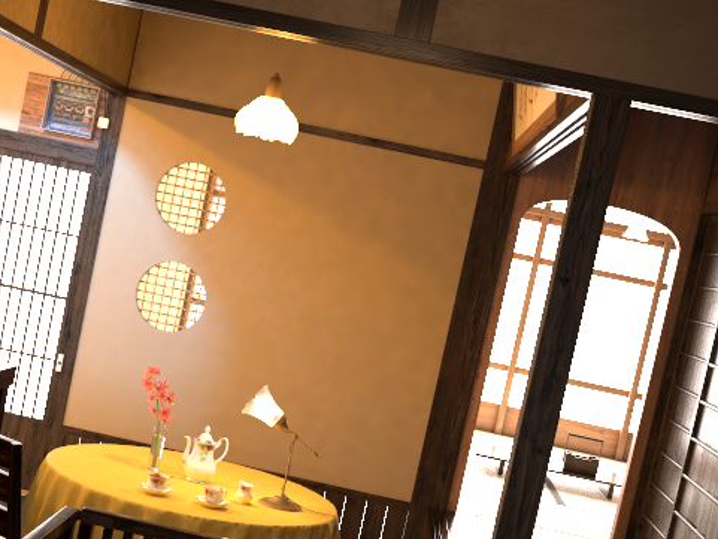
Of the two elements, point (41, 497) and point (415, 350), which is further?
point (415, 350)

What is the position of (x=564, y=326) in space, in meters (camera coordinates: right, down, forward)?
(0.60, 0.17, 3.88)

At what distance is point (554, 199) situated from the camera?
7.75 meters

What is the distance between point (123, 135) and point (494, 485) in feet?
11.4

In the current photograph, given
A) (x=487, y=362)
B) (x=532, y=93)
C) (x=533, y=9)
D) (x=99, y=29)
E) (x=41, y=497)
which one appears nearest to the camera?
(x=533, y=9)

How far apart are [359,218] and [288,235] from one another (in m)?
0.42

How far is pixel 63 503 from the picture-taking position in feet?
17.5

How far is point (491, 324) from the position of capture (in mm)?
7771

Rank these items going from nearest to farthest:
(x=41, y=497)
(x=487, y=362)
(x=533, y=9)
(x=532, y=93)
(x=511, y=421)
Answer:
1. (x=533, y=9)
2. (x=41, y=497)
3. (x=532, y=93)
4. (x=487, y=362)
5. (x=511, y=421)

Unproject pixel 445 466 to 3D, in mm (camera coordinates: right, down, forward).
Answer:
(509, 1163, 7784)

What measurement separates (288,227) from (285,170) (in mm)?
332

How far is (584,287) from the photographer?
388 centimetres

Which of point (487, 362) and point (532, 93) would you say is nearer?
point (532, 93)

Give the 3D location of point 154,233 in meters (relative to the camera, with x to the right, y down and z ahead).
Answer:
(-1.22, -0.21, 7.84)

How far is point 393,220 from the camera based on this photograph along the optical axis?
7785 mm

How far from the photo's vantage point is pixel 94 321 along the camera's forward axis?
25.8ft

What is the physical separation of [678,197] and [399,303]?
1.70 m

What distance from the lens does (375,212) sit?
7789mm

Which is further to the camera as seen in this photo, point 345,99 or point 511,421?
point 511,421

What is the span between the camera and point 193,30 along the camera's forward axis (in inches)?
308

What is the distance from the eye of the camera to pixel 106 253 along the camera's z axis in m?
7.85

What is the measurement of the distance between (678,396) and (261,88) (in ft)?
9.76

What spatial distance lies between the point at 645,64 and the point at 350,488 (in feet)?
14.6
